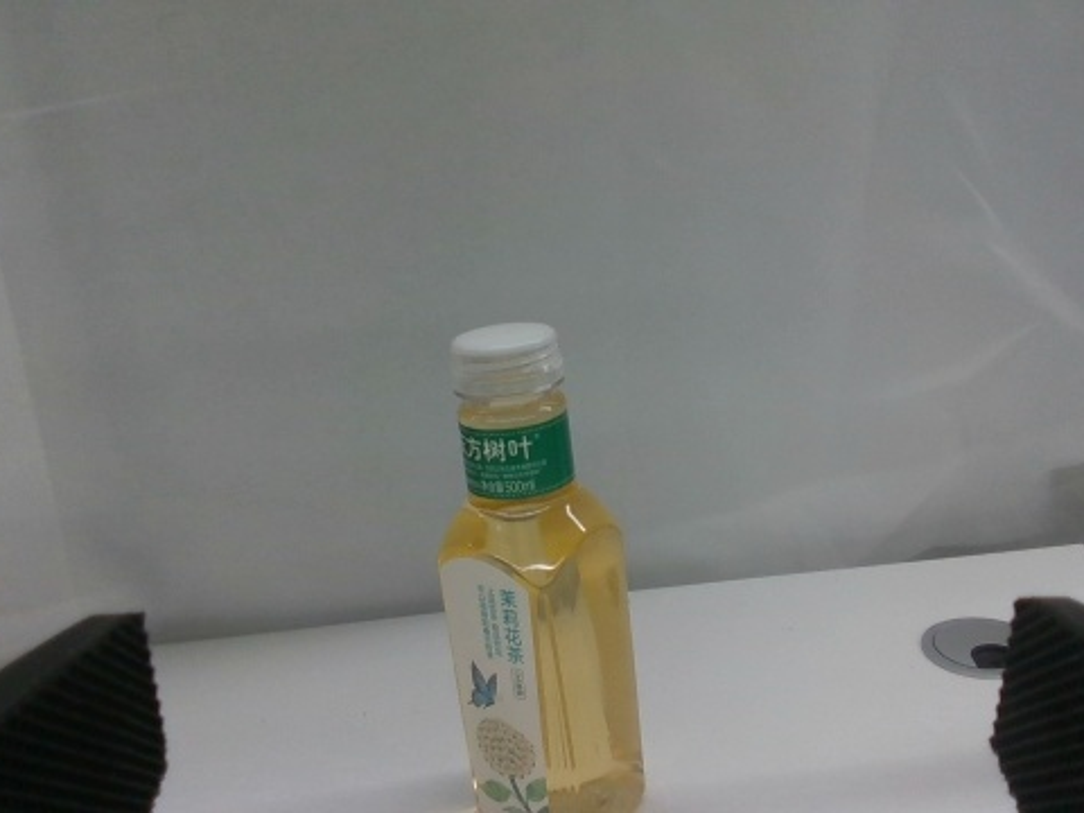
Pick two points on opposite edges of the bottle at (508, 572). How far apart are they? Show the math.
Physical span ≈ 6.9 cm
Opposite edges: (442, 578), (624, 562)
Apparent span = √((624 - 442)² + (578 - 562)²) = 183 px
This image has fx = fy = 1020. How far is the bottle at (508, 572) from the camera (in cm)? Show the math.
Distance from the camera = focal length × physical span / apparent span = 1020 × 6.9 / 183 = 38.5 cm
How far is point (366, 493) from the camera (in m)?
0.606
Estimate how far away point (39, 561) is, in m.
0.608
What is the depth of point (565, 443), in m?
0.362
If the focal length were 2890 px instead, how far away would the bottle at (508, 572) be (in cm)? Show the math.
Distance from the camera = focal length × physical span / apparent span = 2890 × 6.9 / 183 = 109.0 cm
